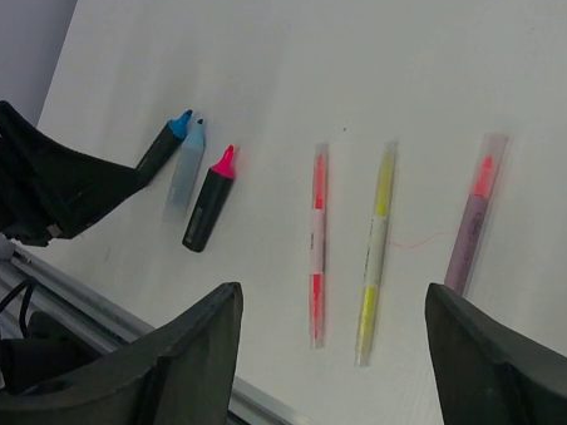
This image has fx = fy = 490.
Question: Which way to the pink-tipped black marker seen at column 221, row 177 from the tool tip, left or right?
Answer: Left.

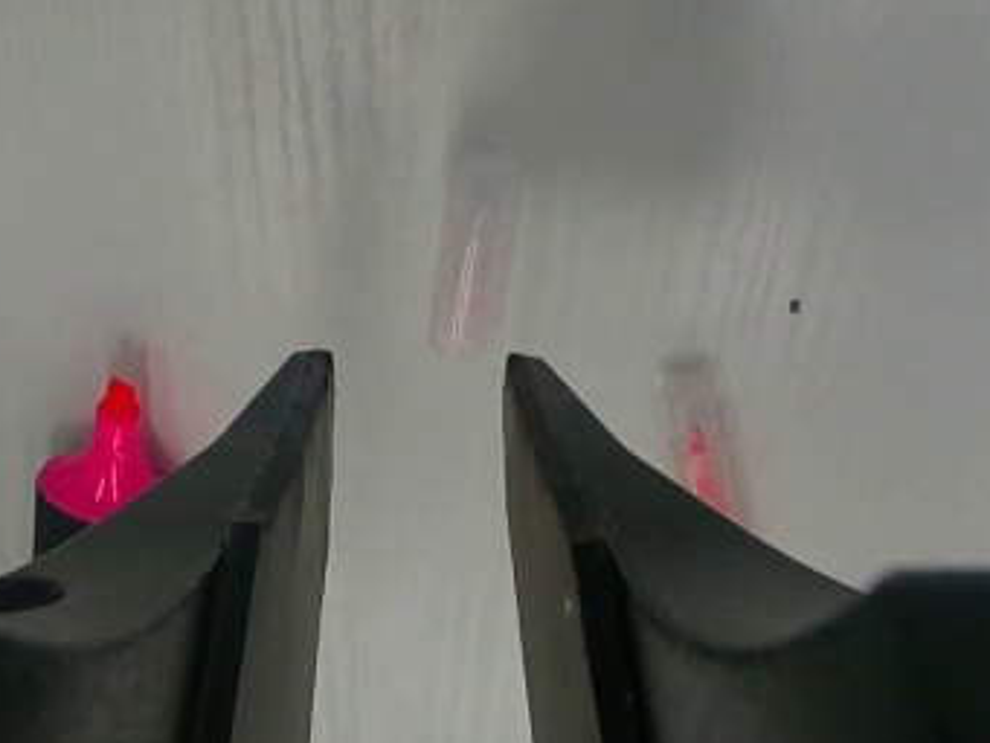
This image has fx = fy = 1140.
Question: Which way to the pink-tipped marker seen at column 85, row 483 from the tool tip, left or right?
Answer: Left.

